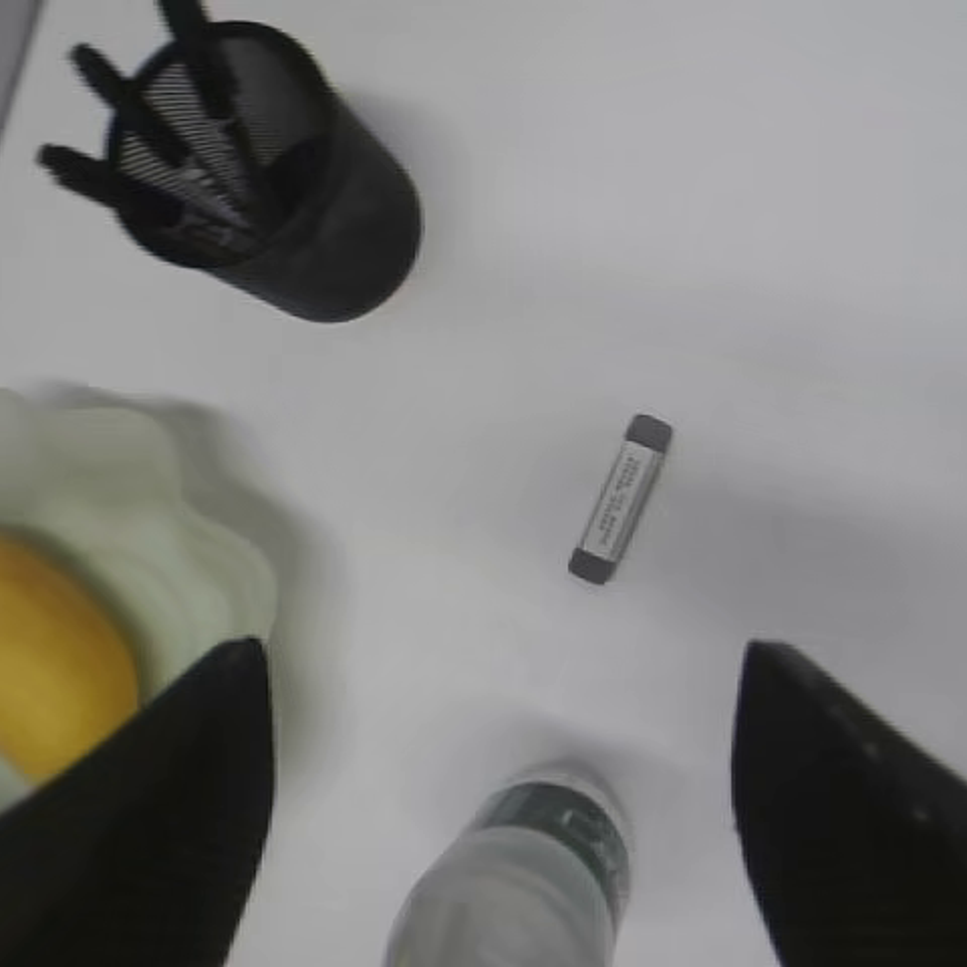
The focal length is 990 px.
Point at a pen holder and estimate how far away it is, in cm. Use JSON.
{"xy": [325, 256], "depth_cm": 34.0}
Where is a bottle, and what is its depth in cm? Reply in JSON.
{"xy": [526, 891], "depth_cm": 25.3}
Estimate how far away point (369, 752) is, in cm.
38.8
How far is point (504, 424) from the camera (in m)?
0.387
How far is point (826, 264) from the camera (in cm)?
36.5
